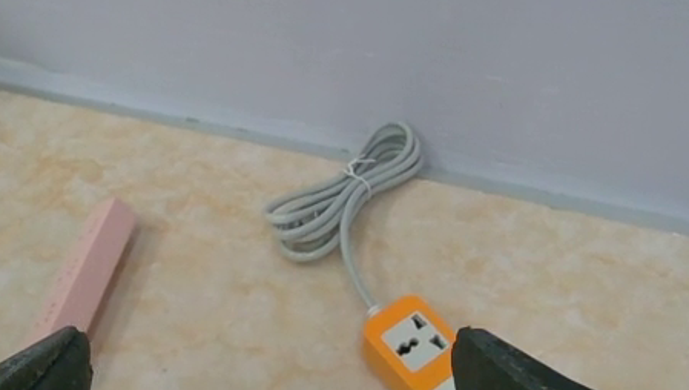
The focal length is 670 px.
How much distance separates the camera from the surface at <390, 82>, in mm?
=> It's 585 millimetres away.
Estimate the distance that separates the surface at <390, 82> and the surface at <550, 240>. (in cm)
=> About 18.7 centimetres apart.
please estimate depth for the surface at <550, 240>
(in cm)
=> The surface at <550, 240> sits about 54.5 centimetres away.
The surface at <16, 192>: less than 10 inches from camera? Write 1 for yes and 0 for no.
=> 0
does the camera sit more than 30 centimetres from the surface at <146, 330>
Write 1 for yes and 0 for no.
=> 1
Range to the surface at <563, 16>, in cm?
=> Its depth is about 49.5 centimetres.
